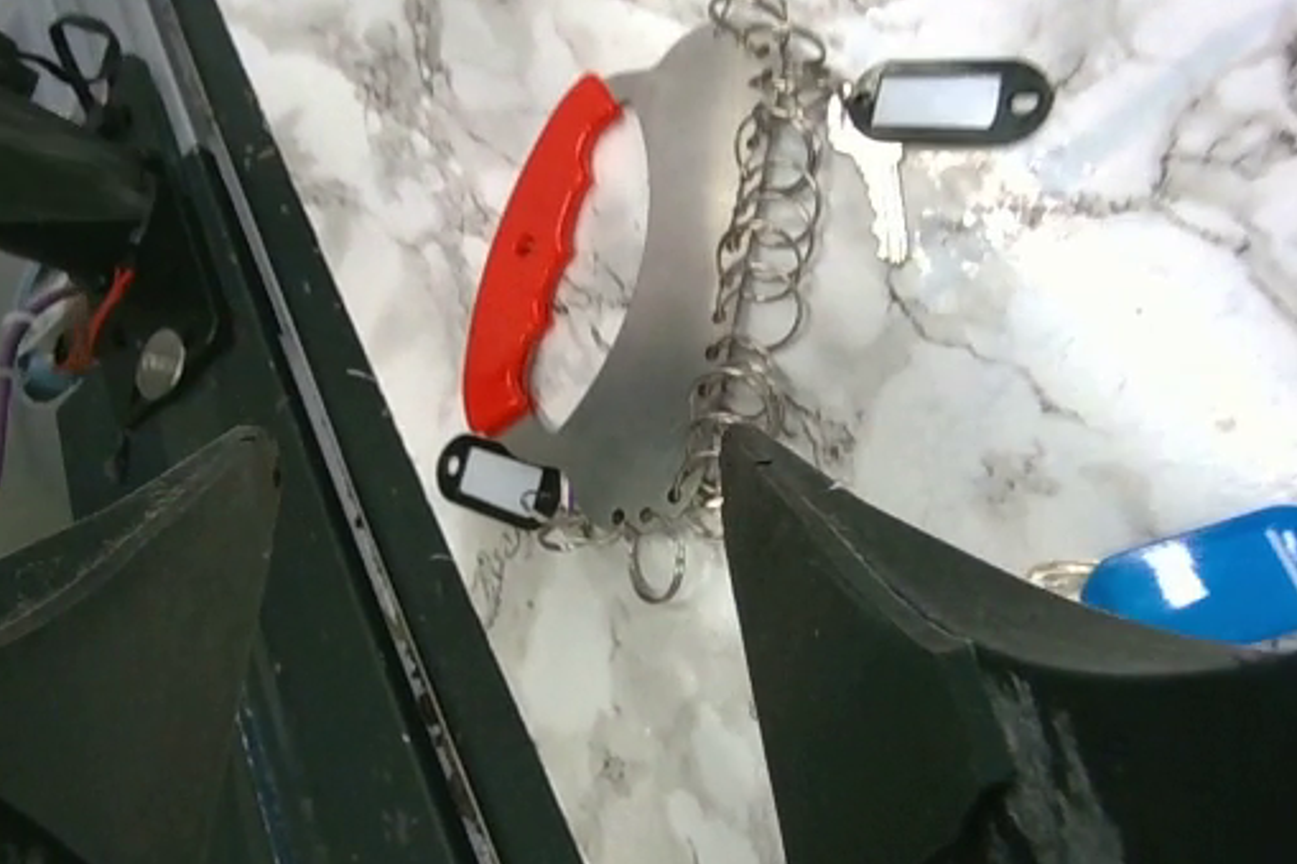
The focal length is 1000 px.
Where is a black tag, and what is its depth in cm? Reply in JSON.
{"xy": [961, 103], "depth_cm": 24.9}
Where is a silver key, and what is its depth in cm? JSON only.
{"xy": [875, 159], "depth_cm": 25.8}
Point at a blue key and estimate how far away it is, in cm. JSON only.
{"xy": [1254, 579], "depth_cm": 18.6}
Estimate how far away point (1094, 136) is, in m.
0.23
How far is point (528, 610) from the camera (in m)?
0.28
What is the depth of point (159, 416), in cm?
40.8
